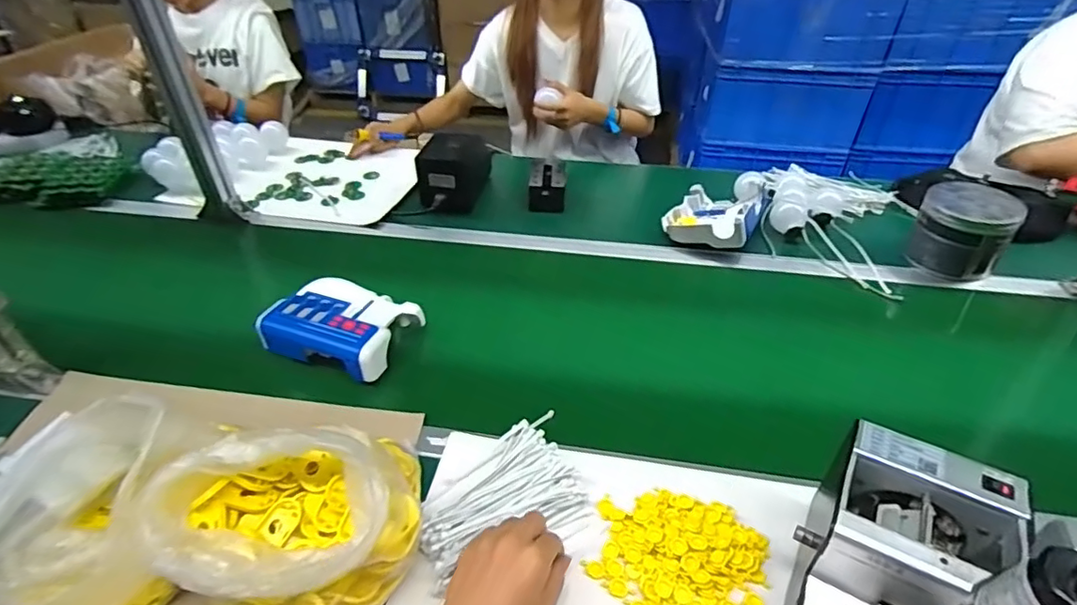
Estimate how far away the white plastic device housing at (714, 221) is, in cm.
98.6
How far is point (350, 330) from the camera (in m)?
0.730
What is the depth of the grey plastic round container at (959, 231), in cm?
91.0
